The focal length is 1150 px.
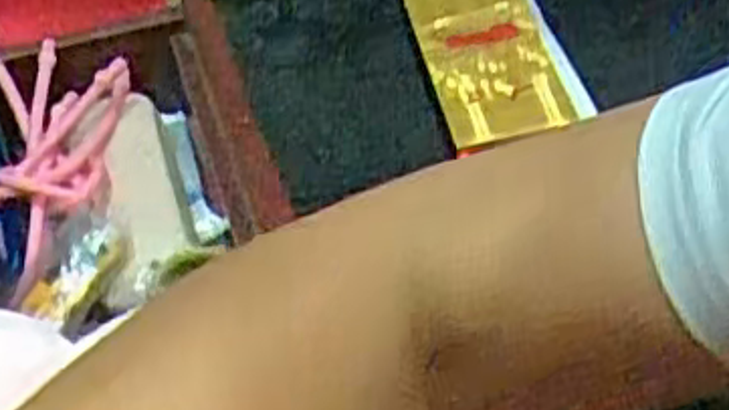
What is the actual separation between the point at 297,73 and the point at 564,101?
10.13 inches

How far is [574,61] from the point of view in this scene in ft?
3.32

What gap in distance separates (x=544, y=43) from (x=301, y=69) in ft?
0.78

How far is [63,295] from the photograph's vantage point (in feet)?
1.99

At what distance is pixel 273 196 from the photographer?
3.953ft

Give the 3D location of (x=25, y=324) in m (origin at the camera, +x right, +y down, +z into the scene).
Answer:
(-0.159, 0.056, 0.553)

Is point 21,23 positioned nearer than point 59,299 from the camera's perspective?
No

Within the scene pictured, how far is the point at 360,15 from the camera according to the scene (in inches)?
45.75

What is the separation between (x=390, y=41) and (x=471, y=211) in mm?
894

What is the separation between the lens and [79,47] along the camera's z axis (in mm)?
705

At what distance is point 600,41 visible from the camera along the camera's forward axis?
1036 millimetres

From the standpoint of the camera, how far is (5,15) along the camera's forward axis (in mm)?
1088

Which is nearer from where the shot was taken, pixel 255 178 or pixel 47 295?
pixel 47 295

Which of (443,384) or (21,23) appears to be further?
(21,23)

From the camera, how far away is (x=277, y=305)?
30.0cm

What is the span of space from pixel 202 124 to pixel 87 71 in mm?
283

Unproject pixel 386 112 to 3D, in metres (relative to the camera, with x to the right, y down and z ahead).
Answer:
(0.023, -0.097, 1.209)

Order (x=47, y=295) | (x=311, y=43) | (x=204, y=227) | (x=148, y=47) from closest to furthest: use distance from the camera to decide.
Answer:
(x=47, y=295) < (x=204, y=227) < (x=148, y=47) < (x=311, y=43)

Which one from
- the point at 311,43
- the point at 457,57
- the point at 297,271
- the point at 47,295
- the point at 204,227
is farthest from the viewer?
the point at 311,43

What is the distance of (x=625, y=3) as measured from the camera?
1.02m

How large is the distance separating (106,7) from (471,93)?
1.332 feet

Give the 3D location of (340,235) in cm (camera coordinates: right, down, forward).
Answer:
(-0.6, 0.8, 30.7)

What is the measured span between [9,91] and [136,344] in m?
0.42
